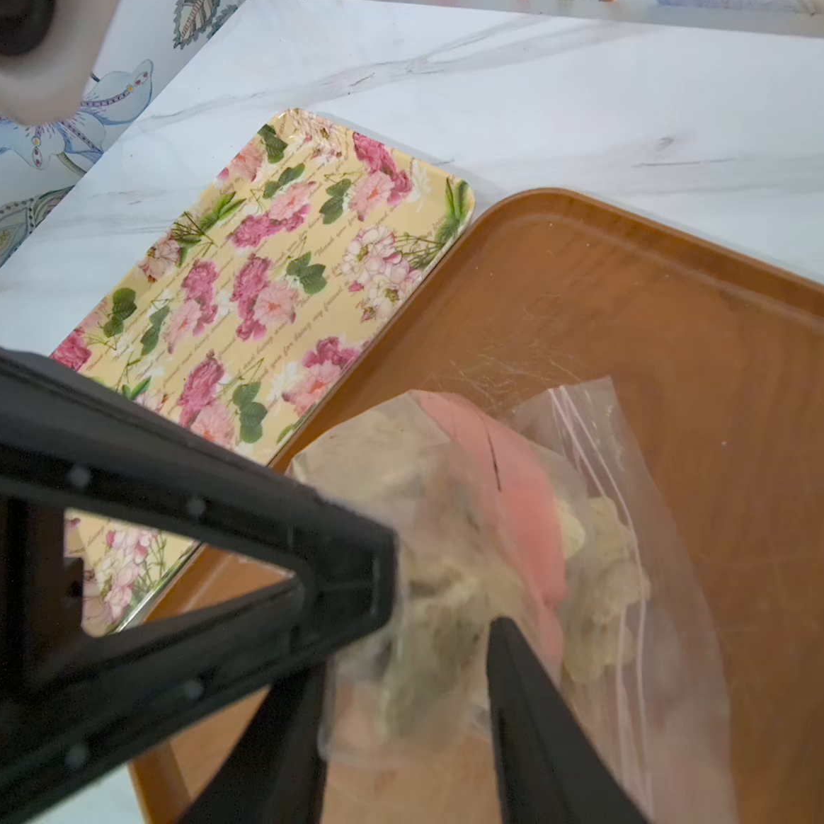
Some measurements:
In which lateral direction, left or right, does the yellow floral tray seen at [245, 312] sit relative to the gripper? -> left
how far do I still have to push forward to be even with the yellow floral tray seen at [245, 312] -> 22.1 cm
